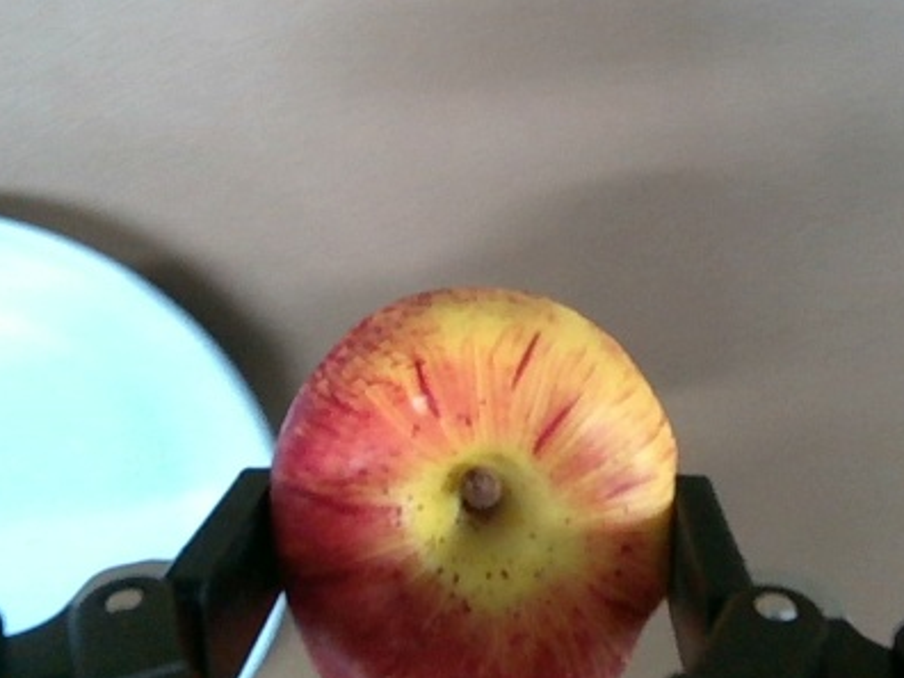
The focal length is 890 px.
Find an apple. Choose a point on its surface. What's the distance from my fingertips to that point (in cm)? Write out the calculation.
Where the fingertips would meet: pixel (474, 543), depth ≈ 16.4 cm
Apple: pixel (473, 494), depth ≈ 13.8 cm
Ahead = object depth − fingertip depth = 13.8 − 16.4 = -2.6 cm
Right of the fingertips ≈ 0.1 cm
Down from the fingertips ≈ -1.8 cm
Straight-line distance = √(ahead² + right² + down²) = √((-2.6)² + 0.1² + (-1.8)²) = 3.2 cm
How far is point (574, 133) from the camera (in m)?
0.278
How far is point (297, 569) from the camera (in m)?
0.138
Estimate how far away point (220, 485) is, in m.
0.275
